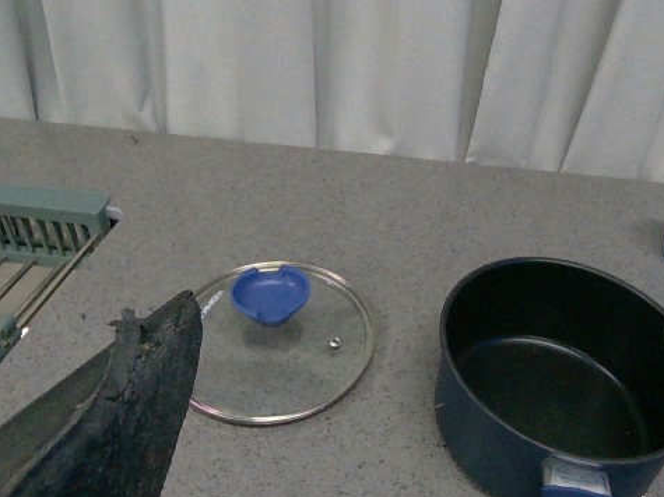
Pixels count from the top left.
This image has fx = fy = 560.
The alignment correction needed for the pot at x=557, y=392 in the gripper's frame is 126 mm to the right and 266 mm down.
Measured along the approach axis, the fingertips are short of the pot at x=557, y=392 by 218 mm.
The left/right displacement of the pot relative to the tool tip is 126 mm to the right.
